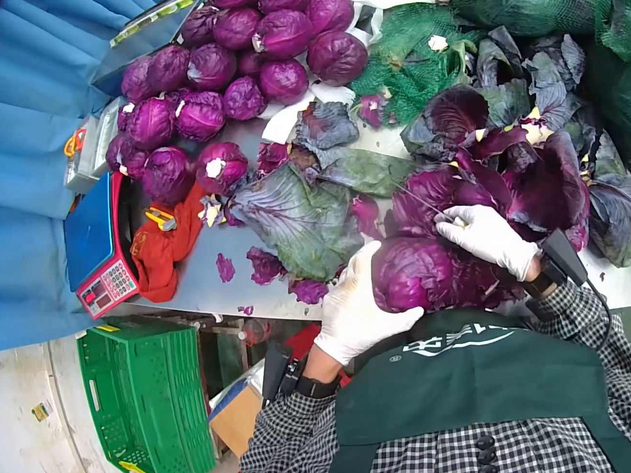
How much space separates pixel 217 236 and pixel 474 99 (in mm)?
517

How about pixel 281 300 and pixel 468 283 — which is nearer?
pixel 468 283

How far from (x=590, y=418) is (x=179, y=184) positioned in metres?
0.681

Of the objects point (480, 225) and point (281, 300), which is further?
point (281, 300)

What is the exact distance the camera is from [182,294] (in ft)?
1.939

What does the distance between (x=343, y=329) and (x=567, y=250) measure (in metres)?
0.274

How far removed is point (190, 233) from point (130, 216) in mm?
235

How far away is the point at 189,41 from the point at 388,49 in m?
0.426

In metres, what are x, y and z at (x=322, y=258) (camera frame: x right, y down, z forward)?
(0.011, 0.036, 0.478)

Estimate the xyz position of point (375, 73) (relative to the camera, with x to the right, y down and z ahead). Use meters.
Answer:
(0.092, -0.289, 0.456)

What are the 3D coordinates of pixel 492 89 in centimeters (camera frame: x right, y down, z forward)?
(26.7, -24.4, 36.6)

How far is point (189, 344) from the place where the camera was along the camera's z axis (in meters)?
0.890

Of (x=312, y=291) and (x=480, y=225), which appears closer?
(x=480, y=225)

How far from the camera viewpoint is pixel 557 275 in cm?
24.2

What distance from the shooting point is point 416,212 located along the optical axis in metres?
0.408

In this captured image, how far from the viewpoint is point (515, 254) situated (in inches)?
11.29

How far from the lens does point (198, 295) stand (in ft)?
1.882

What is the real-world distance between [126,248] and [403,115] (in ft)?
2.210

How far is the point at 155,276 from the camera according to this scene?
0.584 m

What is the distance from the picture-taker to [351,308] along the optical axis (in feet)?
1.091

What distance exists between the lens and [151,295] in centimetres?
60.2
